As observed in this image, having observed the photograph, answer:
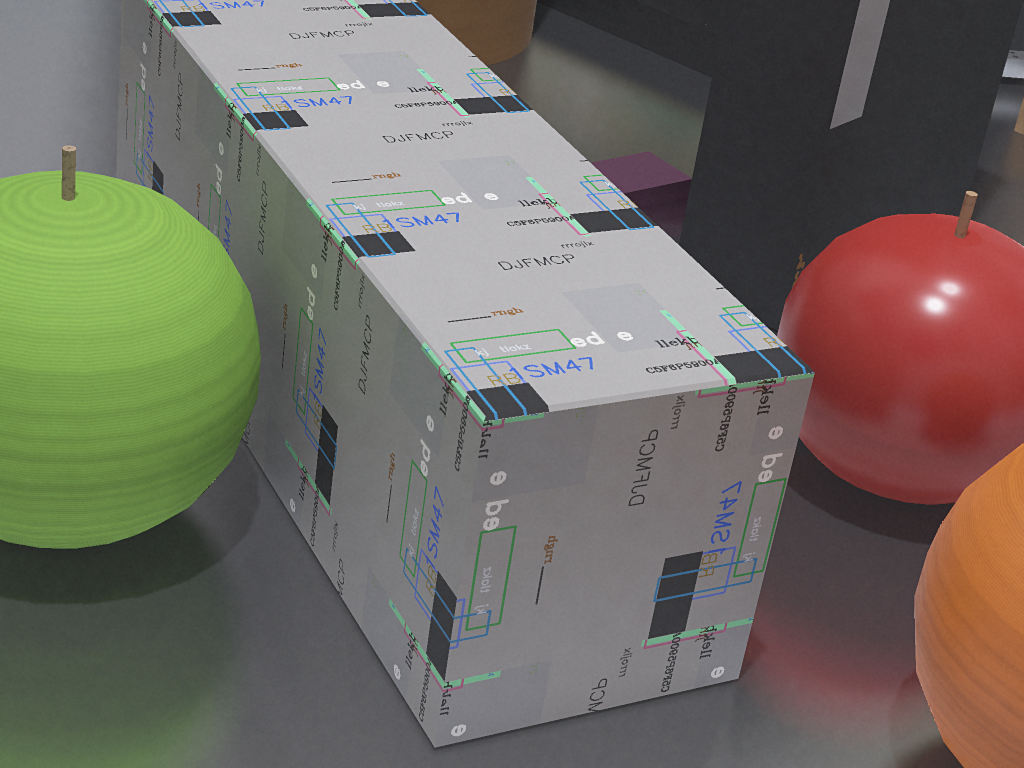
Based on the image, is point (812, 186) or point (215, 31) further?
point (812, 186)

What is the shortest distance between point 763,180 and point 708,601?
0.524 ft

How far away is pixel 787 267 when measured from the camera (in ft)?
1.627

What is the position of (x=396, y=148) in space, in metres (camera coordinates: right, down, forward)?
(-0.024, -0.048, 0.399)

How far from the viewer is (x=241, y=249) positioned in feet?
1.357

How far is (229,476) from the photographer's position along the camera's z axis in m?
0.417

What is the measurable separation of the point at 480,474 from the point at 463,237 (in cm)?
6.4

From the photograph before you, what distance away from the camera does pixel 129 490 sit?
36.0 cm

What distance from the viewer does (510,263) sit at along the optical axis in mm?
363

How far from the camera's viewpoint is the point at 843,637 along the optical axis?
1.305 feet

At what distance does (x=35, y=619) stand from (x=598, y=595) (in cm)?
10.7

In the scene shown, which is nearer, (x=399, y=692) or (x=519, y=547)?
(x=519, y=547)

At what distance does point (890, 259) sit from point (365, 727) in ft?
0.501

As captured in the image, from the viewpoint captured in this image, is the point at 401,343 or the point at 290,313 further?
the point at 290,313

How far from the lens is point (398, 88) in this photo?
0.426 m

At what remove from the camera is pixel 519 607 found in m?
0.343

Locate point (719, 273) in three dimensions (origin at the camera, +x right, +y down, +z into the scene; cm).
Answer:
(5.4, -2.9, 51.1)

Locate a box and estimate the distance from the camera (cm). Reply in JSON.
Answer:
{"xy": [470, 360], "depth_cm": 33.0}
